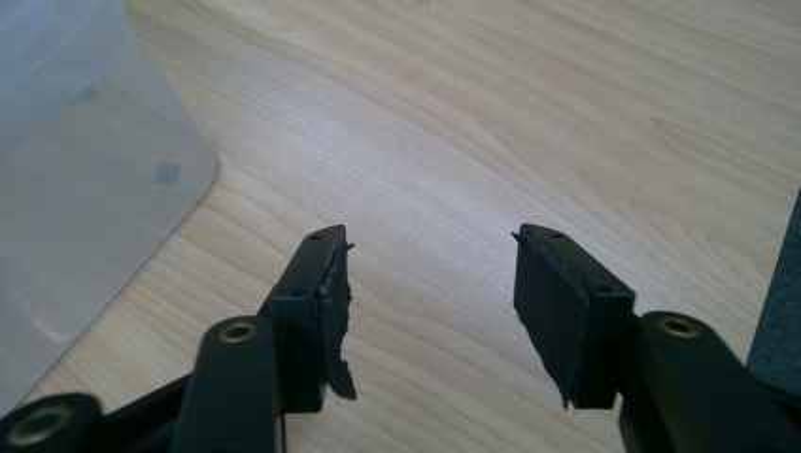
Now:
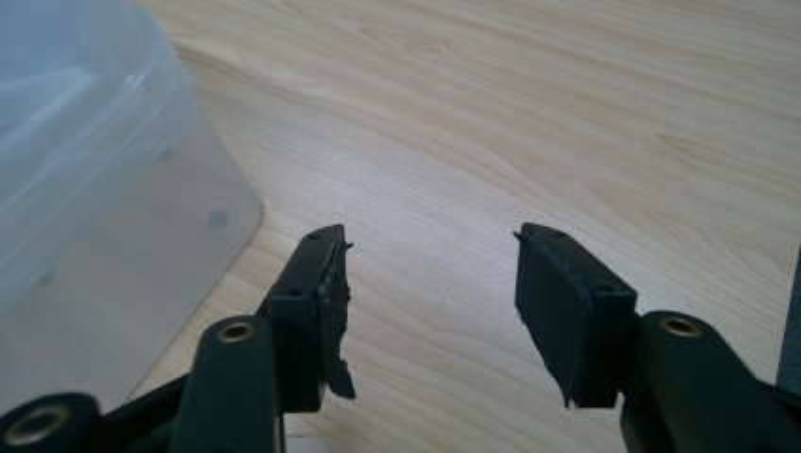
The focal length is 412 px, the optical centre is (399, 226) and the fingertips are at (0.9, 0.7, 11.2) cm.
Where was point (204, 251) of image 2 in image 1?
[148, 209]
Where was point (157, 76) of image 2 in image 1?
out of view
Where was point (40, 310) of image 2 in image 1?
out of view
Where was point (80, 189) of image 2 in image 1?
out of view
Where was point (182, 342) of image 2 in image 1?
[119, 308]
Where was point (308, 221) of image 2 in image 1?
[270, 183]
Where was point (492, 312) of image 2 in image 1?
[459, 295]
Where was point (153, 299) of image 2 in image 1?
[88, 258]
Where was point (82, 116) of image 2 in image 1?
out of view
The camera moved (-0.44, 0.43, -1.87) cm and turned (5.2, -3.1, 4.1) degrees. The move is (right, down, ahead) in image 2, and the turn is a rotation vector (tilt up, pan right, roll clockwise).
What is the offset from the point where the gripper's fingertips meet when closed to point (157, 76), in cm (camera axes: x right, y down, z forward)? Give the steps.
Same point in image 1: out of view, so can't triangulate
Depth ≈ 14.5 cm
Right of the camera = (x − centre x) × depth ÷ focal length = (157 − 399) × 14.5 ÷ 412 = -8.5 cm
Down from the camera = (y − centre y) × depth ÷ focal length = (76 − 226) × 14.5 ÷ 412 = -5.3 cm
From the fingertips = (right, down, depth) − fingertips = (-8.5, -5.3, 14.5) − (0.9, 0.7, 11.2) = (-9.4, -6.0, 3.3) cm
Would closing now pinch that exact spot? no
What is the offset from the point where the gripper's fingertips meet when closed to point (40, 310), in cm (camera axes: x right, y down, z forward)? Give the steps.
Same point in image 1: out of view, so can't triangulate
Depth ≈ 20.8 cm
Right of the camera ≈ -18.3 cm
Down from the camera ≈ 4.3 cm
From the fingertips = (right, down, depth) − fingertips = (-18.3, 4.3, 20.8) − (0.9, 0.7, 11.2) = (-19.2, 3.6, 9.6) cm
Would closing now pinch that exact spot? no
